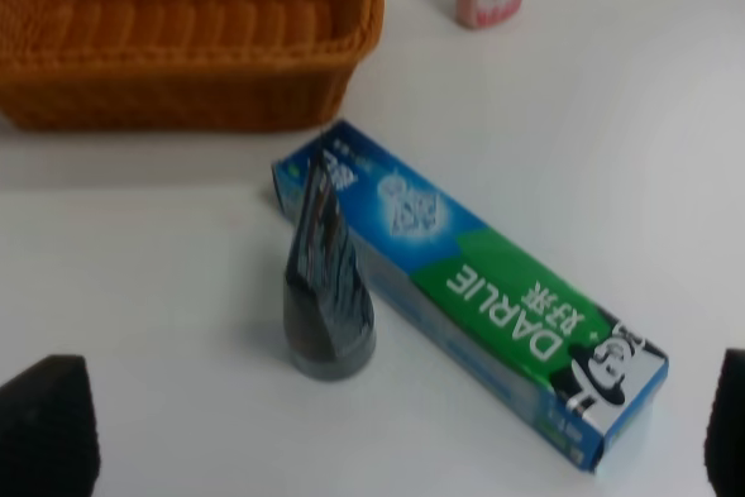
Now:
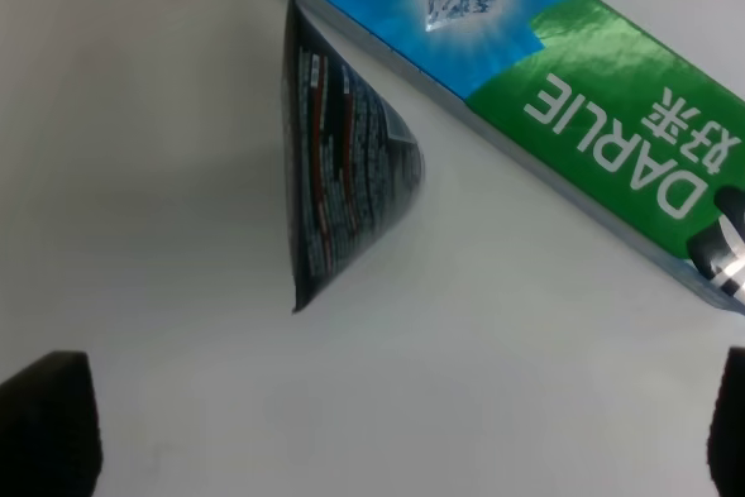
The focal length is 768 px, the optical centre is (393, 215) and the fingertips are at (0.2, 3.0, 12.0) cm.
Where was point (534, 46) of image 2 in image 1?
[456, 249]
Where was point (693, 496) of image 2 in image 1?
out of view
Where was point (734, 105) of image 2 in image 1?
[580, 296]
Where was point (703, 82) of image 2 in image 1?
[560, 280]
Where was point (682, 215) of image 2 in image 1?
[546, 357]
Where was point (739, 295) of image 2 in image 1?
[585, 417]
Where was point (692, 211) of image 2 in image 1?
[552, 356]
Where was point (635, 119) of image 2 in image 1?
[517, 296]
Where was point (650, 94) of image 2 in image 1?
[527, 283]
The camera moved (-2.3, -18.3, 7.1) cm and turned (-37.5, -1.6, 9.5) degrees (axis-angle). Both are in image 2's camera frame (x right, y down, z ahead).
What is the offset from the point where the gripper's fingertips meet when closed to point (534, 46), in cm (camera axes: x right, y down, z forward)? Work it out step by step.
Match in image 1: (456, 249)
Lens distortion: small
With the camera's turn undone = (456, 249) rotated by (37.5, 1.6, -9.5) degrees = (451, -337)
Parallax in y = -337 - 46 = -383 px
Pixels from centre = -337 - 215 = -552 px
Depth = (focal length * move down - pixels from centre * move ahead) / parallax = (768 * (-18.3) - (-552) * 7.1) / (-383) = (-14054.4 - (-3919.2)) / (-383) = -10135.2 / (-383) = 26.5 cm
Right of the camera = (x - centre x) * depth / focal length = (534 - 393) * 26.5 / 768 = 4.9 cm
Down from the camera = (y - centre y) * depth / focal length = (46 - 215) * 26.5 / 768 = -5.8 cm
Offset = (right, down, depth) - fingertips = (4.9, -5.8, 26.5) - (0.2, 3.0, 12.0) = (4.7, -8.8, 14.5) cm
Would closing now pinch that exact spot? no
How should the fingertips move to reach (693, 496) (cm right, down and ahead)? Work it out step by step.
Match in image 1: out of view, so can't triangulate
Depth ≈ 30.1 cm
Right of the camera ≈ 11.6 cm
Down from the camera ≈ 10.9 cm
Offset = (right, down, depth) - fingertips = (11.6, 10.9, 30.1) - (0.2, 3.0, 12.0) = (11.4, 7.9, 18.1) cm
Would closing now pinch that exact spot? no
